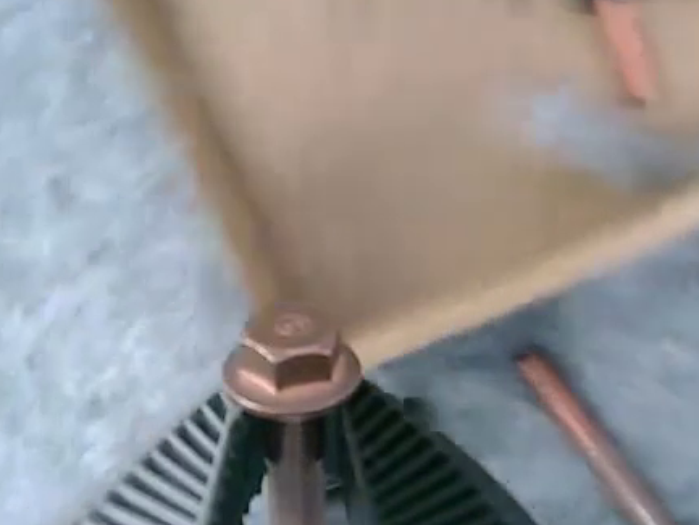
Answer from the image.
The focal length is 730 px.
> Of the copper bolt at 294,373 and point 691,506, which sits deeper in the scene?
point 691,506
> How far away from the viewer does point 517,196 sit?
approx. 194mm
> What's the distance to point 141,343 from the camera position?
approx. 194mm
> Kindly provide the distance between point 517,196 and the copper bolt at 294,373.
approx. 107mm
> Is it the case that point 422,459 is closer to the camera than point 160,228? Write 1 for yes and 0 for no.
1
> Depth reading at point 205,328?
approx. 193mm
> What's the depth of point 62,411 in this frame?
approx. 195mm
> Please determine how far apart point 422,459 and point 62,411 are.
approx. 128mm
